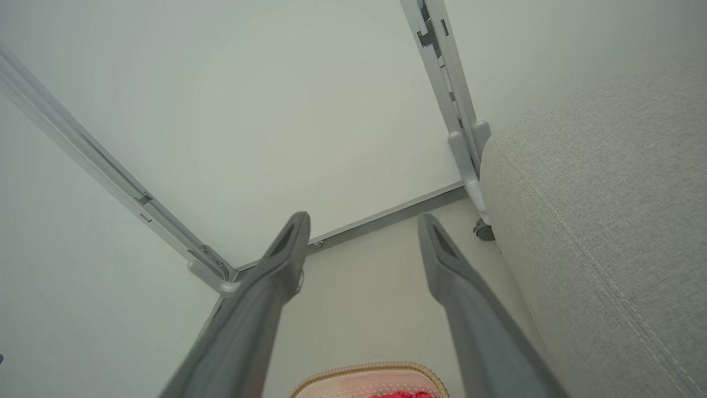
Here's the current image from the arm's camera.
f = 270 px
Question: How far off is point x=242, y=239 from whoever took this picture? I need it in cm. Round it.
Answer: 107 cm.

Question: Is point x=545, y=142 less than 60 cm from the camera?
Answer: Yes.

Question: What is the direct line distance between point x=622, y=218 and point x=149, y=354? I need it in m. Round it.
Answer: 1.08 m.

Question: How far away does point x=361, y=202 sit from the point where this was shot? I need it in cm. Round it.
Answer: 93 cm.

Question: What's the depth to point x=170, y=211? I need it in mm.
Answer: 1003 mm.

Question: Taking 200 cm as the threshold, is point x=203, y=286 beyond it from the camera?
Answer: No.

